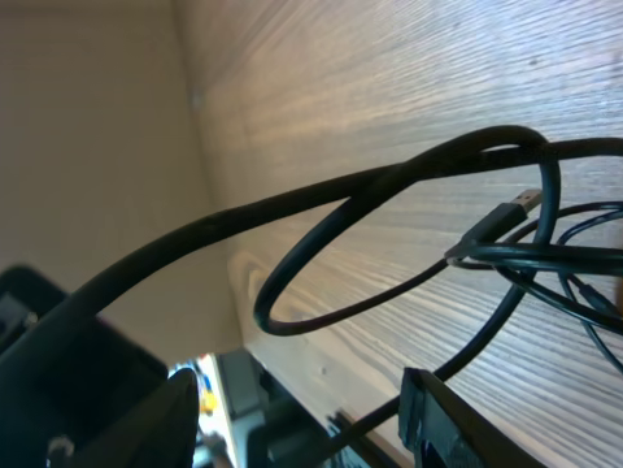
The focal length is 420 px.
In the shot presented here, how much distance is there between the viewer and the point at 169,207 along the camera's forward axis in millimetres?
803

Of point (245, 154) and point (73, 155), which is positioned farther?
point (73, 155)

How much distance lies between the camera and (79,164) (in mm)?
728

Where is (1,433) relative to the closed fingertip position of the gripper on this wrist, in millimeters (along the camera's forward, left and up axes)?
(10, 77, -16)

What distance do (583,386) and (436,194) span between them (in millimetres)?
146

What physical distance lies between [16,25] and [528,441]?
87.2cm

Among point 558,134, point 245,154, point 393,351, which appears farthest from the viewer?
point 245,154

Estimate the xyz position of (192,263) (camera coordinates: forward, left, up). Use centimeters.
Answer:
(83.7, 23.7, -5.8)

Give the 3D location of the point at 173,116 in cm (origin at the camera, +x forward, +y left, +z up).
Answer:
(78.5, 26.0, 22.1)

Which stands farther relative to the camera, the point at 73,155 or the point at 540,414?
the point at 73,155

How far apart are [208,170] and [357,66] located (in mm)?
528

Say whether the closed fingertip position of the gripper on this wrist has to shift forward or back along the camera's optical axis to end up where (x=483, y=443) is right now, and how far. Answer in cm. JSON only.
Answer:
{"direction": "back", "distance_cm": 3.3}

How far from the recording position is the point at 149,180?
0.781m

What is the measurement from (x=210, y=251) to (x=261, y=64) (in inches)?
17.69

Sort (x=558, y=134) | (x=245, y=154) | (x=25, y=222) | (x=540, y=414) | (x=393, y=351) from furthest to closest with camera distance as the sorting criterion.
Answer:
(x=25, y=222) → (x=245, y=154) → (x=393, y=351) → (x=540, y=414) → (x=558, y=134)

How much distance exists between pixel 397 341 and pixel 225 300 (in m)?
0.558

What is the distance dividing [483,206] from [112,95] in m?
0.697

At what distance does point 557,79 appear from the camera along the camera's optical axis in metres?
0.209

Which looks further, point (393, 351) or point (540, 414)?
point (393, 351)

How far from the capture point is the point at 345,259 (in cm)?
43.5

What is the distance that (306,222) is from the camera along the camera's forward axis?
1.618 ft

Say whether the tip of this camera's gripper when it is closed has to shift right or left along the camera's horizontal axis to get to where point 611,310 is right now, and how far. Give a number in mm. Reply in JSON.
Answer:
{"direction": "right", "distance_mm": 153}

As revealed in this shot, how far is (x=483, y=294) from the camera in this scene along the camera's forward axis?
28.5 centimetres

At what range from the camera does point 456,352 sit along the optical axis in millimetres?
323

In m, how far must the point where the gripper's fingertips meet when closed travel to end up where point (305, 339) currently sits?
0.508

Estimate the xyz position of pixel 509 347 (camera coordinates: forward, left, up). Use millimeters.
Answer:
(278, -130, -75)

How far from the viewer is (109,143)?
0.745m
